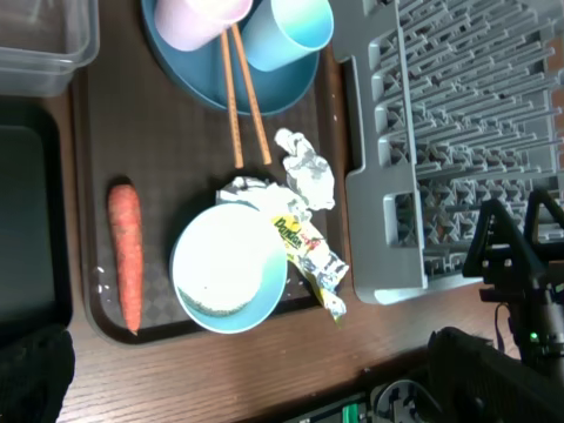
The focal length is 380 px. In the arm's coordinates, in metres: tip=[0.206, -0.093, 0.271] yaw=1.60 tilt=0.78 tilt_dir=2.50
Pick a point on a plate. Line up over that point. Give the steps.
Plate: pixel (194, 69)
Spot straight below the gripper: (83, 283)
Offset right in the picture ≈ 0.094 m
Offset up in the picture ≈ 0.217 m
Picture right, in the arm's axes = (cos(yaw), sin(yaw)) = (cos(1.60), sin(1.60)) = (-0.029, 1.000)
Picture up, in the arm's axes = (-sin(yaw), cos(yaw)) = (-1.000, -0.029)
Move = offset right · picture right + offset up · picture up = 0.094 · (-0.029, 1.000) + 0.217 · (-1.000, -0.029) = (-0.220, 0.088) m
New position = tip + move = (0.206, -0.093) + (-0.220, 0.088) = (-0.014, -0.005) m
Distance to move = √((-0.220)² + 0.088²) = 0.237 m
Lined up before the move (within 0.02 m)? 0.237 ≥ 0.02, so no
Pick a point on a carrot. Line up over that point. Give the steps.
Carrot: pixel (123, 197)
Spot straight below the gripper: (83, 283)
Offset right in the picture ≈ 0.026 m
Offset up in the picture ≈ 0.074 m
Picture right, in the arm's axes = (cos(yaw), sin(yaw)) = (cos(1.60), sin(1.60)) = (-0.029, 1.000)
Picture up, in the arm's axes = (-sin(yaw), cos(yaw)) = (-1.000, -0.029)
Move = offset right · picture right + offset up · picture up = 0.026 · (-0.029, 1.000) + 0.074 · (-1.000, -0.029) = (-0.075, 0.024) m
New position = tip + move = (0.206, -0.093) + (-0.075, 0.024) = (0.131, -0.069) m
Distance to move = √((-0.075)² + 0.024²) = 0.079 m
Lined up before the move (within 0.02 m)? 0.079 ≥ 0.02, so no
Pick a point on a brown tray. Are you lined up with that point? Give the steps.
Brown tray: pixel (152, 136)
Spot straight below the gripper: (83, 283)
Offset right in the picture ≈ 0.055 m
Offset up in the picture ≈ 0.140 m
Picture right, in the arm's axes = (cos(yaw), sin(yaw)) = (cos(1.60), sin(1.60)) = (-0.029, 1.000)
Picture up, in the arm's axes = (-sin(yaw), cos(yaw)) = (-1.000, -0.029)
Move = offset right · picture right + offset up · picture up = 0.055 · (-0.029, 1.000) + 0.140 · (-1.000, -0.029) = (-0.142, 0.051) m
New position = tip + move = (0.206, -0.093) + (-0.142, 0.051) = (0.064, -0.042) m
Distance to move = √((-0.142)² + 0.051²) = 0.151 m
Lined up (within 0.02 m)? 0.151 ≥ 0.02, so no
